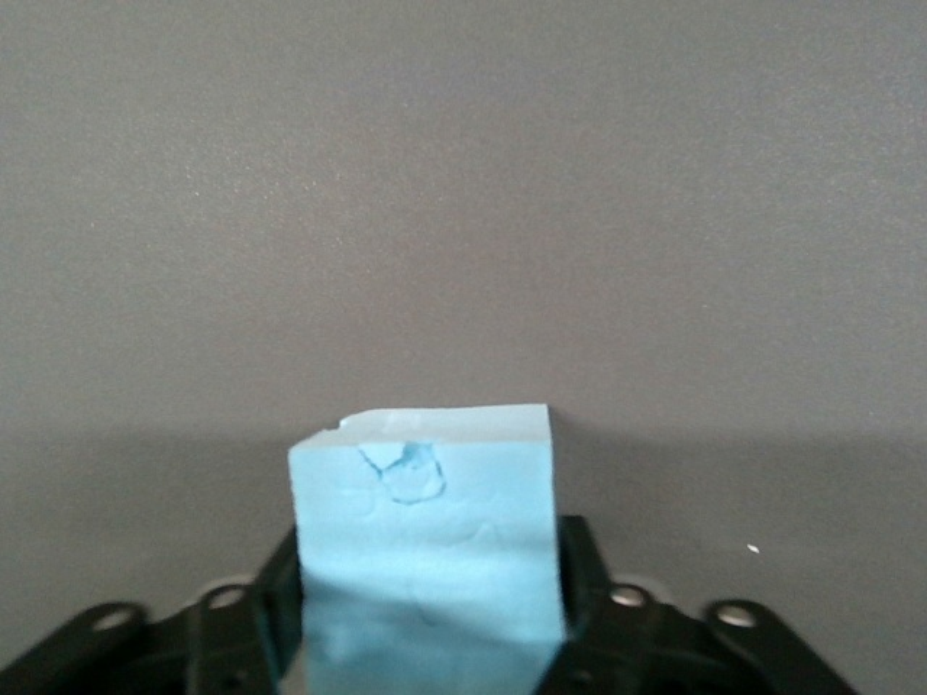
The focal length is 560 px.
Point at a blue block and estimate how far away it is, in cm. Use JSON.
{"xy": [426, 517], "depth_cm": 12.8}
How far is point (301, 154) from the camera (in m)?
0.181
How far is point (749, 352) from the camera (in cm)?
17.3
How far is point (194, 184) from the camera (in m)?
0.184
